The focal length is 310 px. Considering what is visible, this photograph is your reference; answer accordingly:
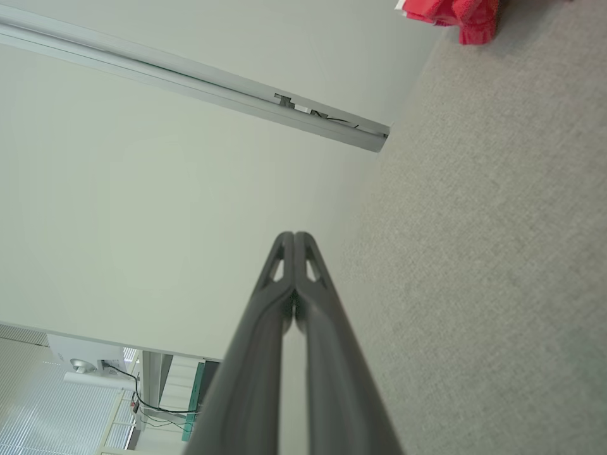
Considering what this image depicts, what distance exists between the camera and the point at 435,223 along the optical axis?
0.244 meters

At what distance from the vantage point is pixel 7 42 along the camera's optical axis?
562 mm

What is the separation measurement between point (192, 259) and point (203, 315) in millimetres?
256

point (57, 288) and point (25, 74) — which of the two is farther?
point (57, 288)

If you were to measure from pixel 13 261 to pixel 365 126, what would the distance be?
1.066m

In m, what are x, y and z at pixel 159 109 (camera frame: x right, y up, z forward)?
(-0.310, 0.255, 0.656)

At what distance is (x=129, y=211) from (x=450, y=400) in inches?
32.80

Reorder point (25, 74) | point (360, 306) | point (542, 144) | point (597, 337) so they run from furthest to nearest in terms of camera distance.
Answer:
point (25, 74) → point (360, 306) → point (542, 144) → point (597, 337)

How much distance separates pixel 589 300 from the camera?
0.134m

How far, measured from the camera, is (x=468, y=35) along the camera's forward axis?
23.4cm

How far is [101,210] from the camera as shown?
31.43 inches

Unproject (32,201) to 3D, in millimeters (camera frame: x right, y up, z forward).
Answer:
(-701, 66, 775)

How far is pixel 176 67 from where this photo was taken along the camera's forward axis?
614 millimetres

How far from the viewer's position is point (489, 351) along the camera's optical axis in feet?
0.572

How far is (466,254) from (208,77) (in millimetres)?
612

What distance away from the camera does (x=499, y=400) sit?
0.532 feet

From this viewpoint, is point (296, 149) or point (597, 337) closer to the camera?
point (597, 337)

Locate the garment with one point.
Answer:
(451,12)
